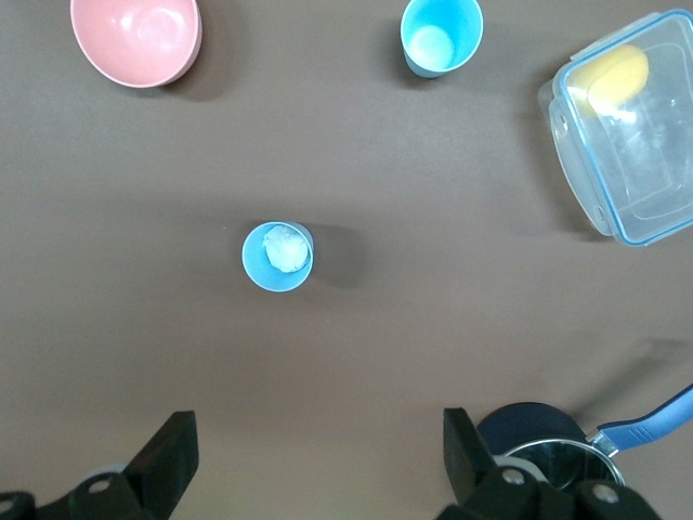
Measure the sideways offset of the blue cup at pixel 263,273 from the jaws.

Left 8.5 centimetres

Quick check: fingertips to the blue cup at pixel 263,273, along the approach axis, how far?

32.6 centimetres

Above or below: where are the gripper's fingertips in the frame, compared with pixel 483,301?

Below

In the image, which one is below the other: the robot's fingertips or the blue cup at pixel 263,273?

The robot's fingertips

